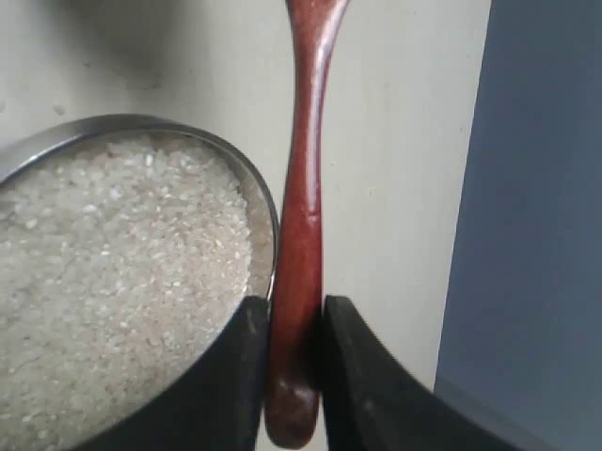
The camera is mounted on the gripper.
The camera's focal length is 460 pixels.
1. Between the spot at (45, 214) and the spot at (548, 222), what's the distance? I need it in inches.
approx 30.5 inches
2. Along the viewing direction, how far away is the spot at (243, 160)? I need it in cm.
Somewhere near 18.2 centimetres.
